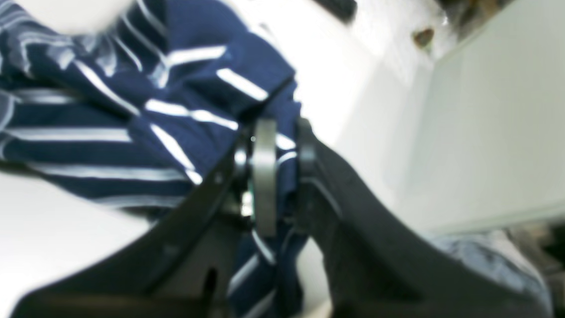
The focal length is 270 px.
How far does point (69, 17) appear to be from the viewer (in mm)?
345

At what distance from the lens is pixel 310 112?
492 mm

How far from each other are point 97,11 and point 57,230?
11.58 inches

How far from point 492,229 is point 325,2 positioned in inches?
22.75

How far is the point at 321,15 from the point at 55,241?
639mm

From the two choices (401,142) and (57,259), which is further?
(401,142)

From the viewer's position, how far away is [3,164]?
10.19 inches

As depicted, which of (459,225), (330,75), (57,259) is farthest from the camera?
(330,75)

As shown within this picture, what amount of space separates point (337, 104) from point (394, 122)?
162 millimetres

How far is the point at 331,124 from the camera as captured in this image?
511 mm

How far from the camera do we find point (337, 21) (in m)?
0.656

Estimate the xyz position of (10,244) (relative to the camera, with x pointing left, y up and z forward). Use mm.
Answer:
(248, -77, 243)

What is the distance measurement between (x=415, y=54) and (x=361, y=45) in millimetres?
230

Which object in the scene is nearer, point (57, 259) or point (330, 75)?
point (57, 259)

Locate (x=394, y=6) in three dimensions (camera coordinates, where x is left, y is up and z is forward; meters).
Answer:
(-0.353, 0.480, 0.851)

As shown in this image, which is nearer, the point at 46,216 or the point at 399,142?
the point at 46,216

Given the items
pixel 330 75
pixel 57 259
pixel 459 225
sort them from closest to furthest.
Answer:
pixel 57 259, pixel 459 225, pixel 330 75

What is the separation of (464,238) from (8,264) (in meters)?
0.523

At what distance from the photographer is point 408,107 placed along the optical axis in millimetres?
667

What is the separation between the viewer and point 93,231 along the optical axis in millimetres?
276

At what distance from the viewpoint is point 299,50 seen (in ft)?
1.794

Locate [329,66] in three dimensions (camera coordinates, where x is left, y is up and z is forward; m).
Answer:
(-0.100, 0.195, 0.574)

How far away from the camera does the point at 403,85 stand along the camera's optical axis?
2.282 ft
